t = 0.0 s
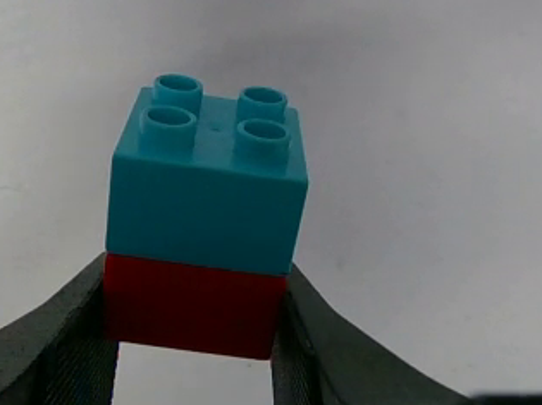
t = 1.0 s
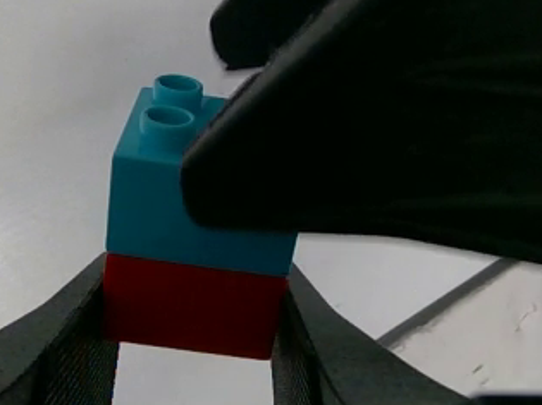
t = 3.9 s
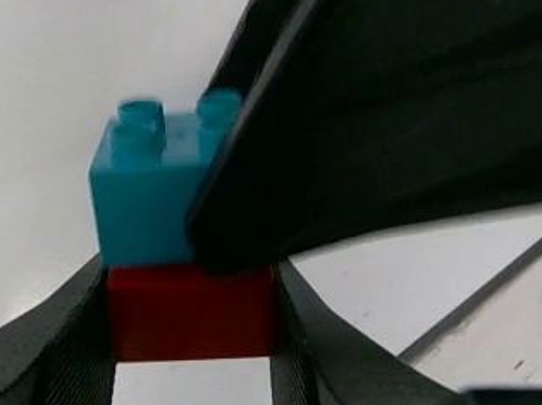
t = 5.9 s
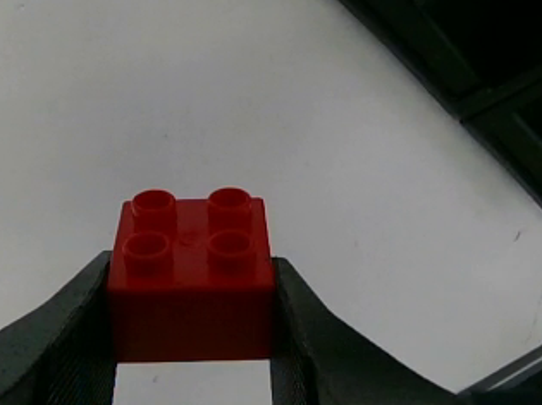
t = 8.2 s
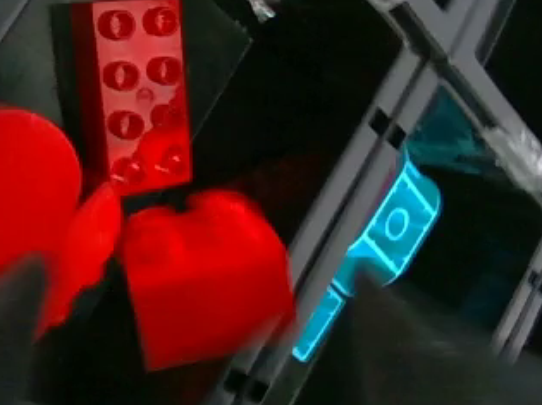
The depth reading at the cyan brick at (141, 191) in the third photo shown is 12 centimetres.
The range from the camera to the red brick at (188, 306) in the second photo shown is 12 centimetres.
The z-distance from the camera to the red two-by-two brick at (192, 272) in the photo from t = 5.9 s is 13 centimetres.
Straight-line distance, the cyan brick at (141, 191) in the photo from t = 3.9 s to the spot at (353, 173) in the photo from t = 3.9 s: 4 centimetres.
